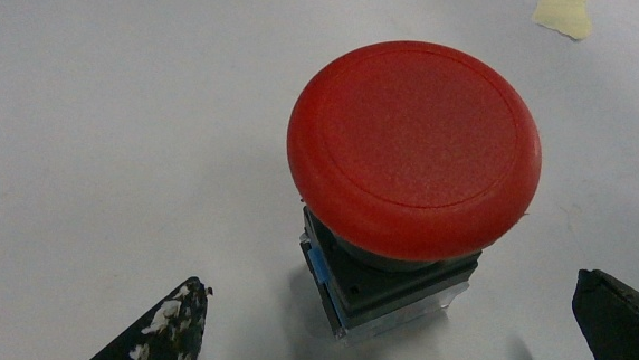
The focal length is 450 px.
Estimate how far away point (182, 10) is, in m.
0.190
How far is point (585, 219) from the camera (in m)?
0.142
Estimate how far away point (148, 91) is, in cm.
16.5
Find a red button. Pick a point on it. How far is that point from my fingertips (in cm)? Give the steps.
Where the fingertips would meet: pixel (394, 289), depth ≈ 10.0 cm
Red button: pixel (416, 150), depth ≈ 6.7 cm
Ahead = object depth - fingertip depth = 6.7 - 10.0 = -3.3 cm
Right of the fingertips ≈ 0.0 cm
Down from the fingertips ≈ -2.8 cm
Distance = sqrt(ahead^2 + right^2 + down^2) = sqrt((-3.3)^2 + 0.0^2 + (-2.8)^2) = 4.3 cm
